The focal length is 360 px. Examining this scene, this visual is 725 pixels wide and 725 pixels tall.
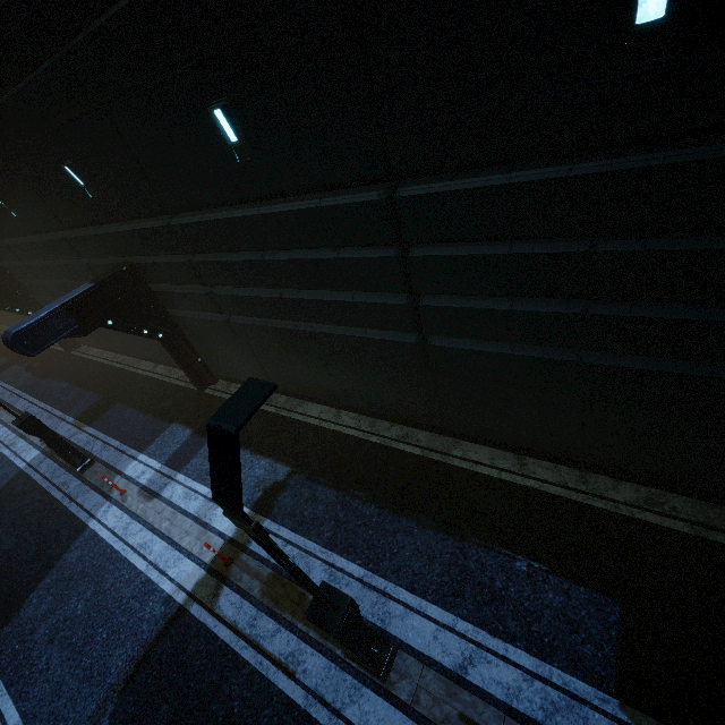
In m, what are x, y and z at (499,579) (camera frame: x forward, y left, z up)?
(6.44, -2.42, -3.85)

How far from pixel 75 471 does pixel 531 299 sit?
1449 centimetres

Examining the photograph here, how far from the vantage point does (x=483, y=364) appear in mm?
6727

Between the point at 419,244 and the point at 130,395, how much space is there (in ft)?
45.6

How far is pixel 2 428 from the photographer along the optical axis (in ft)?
51.2

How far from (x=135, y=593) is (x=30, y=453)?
364 inches

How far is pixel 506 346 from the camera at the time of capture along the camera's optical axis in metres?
6.30

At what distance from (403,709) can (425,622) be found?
3.87 ft

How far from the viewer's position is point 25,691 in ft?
23.8

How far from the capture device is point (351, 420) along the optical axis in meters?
10.3

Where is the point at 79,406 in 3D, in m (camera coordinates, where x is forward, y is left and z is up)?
(15.17, 11.83, -1.83)

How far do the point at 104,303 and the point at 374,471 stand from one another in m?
8.82

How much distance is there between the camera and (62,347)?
769 inches

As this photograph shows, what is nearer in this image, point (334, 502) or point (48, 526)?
point (334, 502)

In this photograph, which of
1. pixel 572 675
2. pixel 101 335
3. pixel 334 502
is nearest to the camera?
pixel 572 675

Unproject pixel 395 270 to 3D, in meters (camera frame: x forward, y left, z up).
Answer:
(6.24, -0.58, 1.59)

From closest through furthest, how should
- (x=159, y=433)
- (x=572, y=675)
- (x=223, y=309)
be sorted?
(x=572, y=675) < (x=223, y=309) < (x=159, y=433)

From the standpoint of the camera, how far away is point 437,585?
6.64 meters

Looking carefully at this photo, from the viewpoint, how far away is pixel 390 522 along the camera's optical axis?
7.75 meters

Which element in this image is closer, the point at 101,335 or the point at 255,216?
the point at 255,216

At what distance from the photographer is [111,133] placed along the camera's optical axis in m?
7.68

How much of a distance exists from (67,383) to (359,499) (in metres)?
16.5

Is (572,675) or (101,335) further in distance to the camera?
(101,335)
